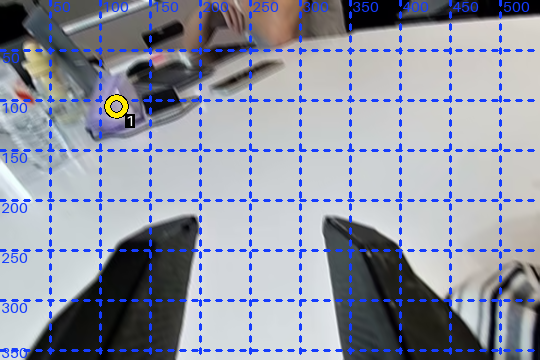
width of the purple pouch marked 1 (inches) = 4
